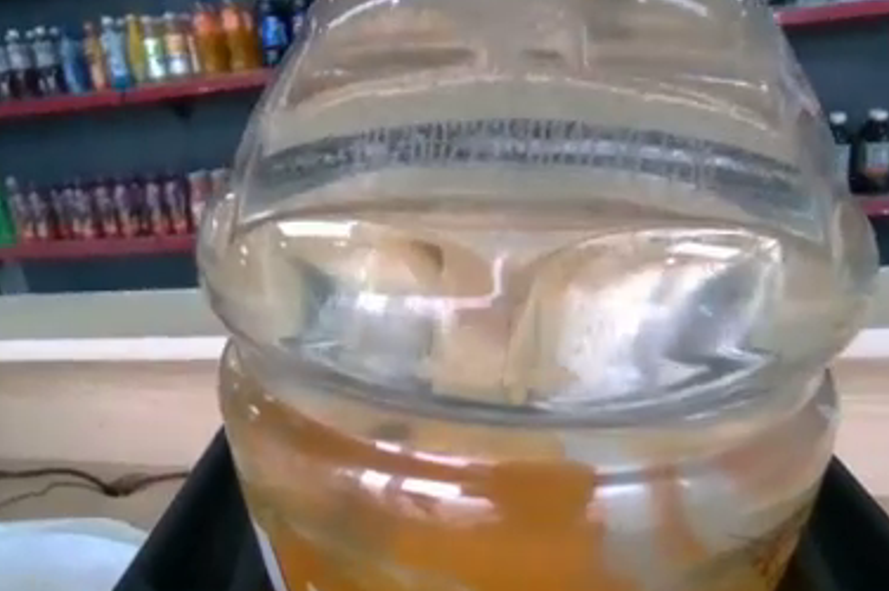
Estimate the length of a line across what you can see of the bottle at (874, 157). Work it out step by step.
True span ≈ 17.9 cm
Endpoints: (874, 109), (874, 192)
Span in the image = 192 - 109 = 83 px
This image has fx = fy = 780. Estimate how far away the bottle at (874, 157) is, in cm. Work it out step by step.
Depth = focal length × true span / span in the image = 780 × 17.9 / 83 = 168.2 cm
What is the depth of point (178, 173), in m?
2.226
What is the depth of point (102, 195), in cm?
223.9
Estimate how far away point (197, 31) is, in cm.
203.9
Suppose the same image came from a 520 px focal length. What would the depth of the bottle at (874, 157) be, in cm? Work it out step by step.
Depth = focal length × true span / span in the image = 520 × 17.9 / 83 = 112.1 cm
